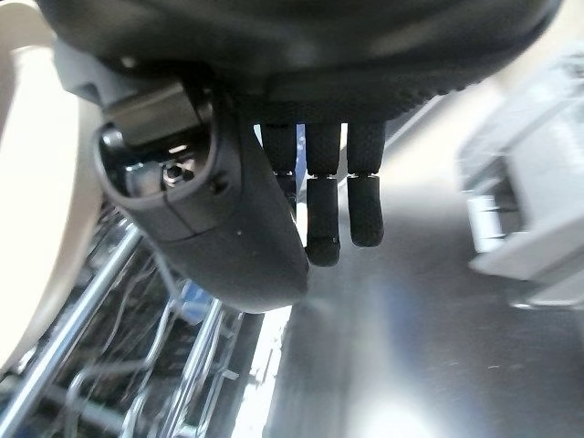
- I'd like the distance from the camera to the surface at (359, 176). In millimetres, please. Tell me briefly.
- Maybe 133 mm.
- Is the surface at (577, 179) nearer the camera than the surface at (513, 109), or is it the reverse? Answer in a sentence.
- The surface at (577, 179) is nearer the lens.
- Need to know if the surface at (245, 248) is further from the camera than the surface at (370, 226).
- No
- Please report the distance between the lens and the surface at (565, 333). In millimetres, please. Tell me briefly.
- Approximately 126 mm.
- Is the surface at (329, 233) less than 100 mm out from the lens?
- No
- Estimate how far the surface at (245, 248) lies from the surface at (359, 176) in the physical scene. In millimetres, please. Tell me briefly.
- Looks like 89 mm.
